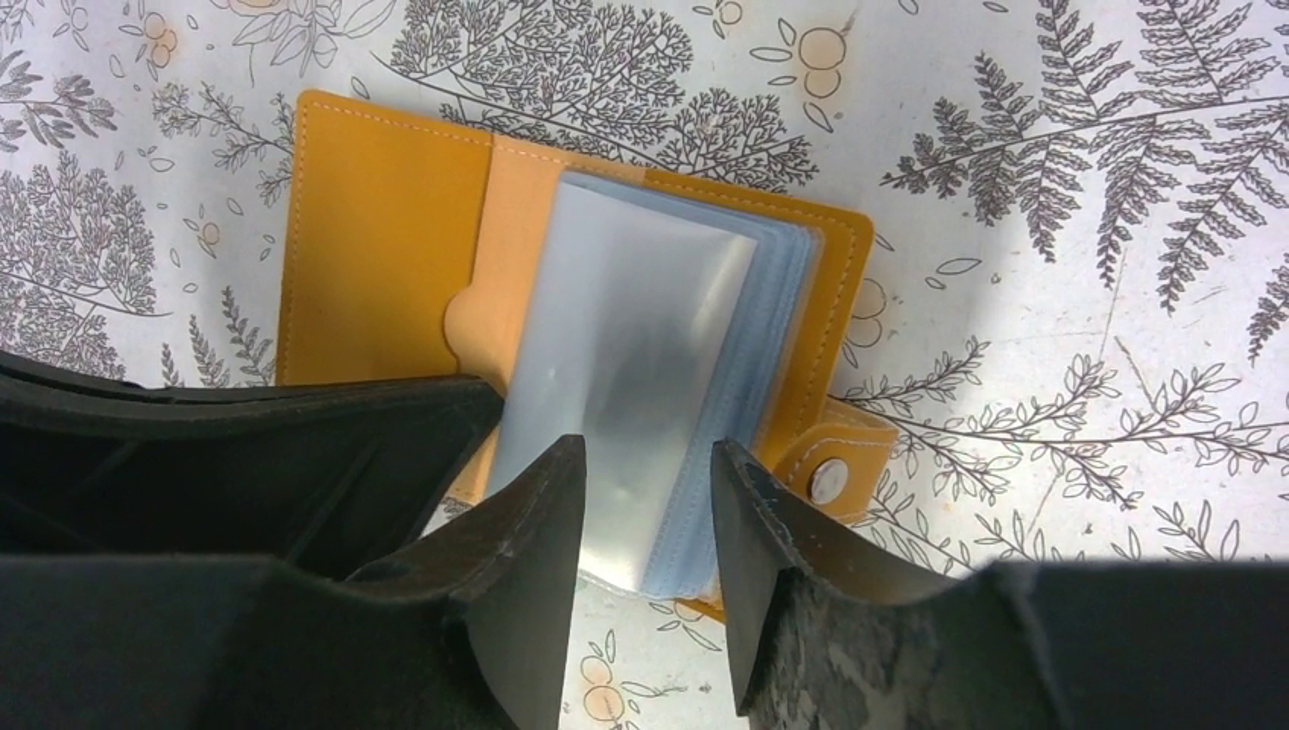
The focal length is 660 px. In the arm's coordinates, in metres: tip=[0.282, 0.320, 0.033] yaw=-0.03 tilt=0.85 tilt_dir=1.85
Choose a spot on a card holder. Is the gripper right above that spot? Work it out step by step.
Card holder: at (423, 193)
Where the gripper would land: (658, 447)
Gap right in the image ≈ -0.068 m
Gap up in the image ≈ 0.064 m
Image right, in the arm's axes = (cos(yaw), sin(yaw)) = (cos(-0.03), sin(-0.03)) = (1.000, -0.030)
Image up, in the arm's axes = (-sin(yaw), cos(yaw)) = (0.030, 1.000)
Move = gap right · image right + gap up · image up = -0.068 · (1.000, -0.030) + 0.064 · (0.030, 1.000) = (-0.066, 0.066) m
Goal = tip + move = (0.282, 0.320) + (-0.066, 0.066) = (0.216, 0.386) m
Length of the move = √((-0.066)² + 0.066²) = 0.093 m
Lined up (within 0.02 m)? 0.093 ≥ 0.02, so no
